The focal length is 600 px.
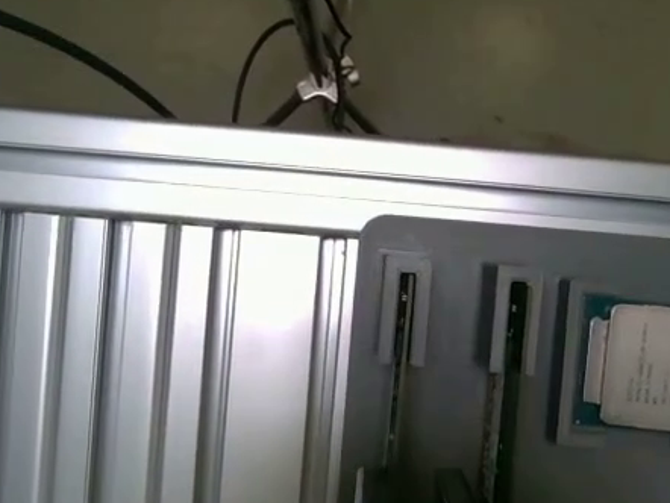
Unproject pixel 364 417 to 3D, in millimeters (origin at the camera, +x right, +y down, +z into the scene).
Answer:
(11, 59, 211)

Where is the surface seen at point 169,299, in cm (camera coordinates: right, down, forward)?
(-6.1, 1.8, 22.4)

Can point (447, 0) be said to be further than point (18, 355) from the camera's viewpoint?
Yes

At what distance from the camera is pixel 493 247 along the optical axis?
21.0cm

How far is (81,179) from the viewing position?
223mm

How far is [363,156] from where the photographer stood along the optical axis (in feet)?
0.729

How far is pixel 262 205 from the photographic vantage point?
222 mm

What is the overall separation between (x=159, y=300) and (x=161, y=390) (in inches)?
1.30

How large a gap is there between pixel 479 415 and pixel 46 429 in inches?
6.24

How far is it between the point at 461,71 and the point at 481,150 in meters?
0.912

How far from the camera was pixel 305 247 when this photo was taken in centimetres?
22.3

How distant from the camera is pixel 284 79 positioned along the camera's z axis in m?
1.070

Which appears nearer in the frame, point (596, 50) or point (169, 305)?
point (169, 305)

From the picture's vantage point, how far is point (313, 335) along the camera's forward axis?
8.79 inches

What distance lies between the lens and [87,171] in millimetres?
226

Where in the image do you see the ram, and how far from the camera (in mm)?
(493, 423), 201 mm

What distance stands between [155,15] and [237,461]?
1.042 m

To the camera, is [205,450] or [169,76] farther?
[169,76]
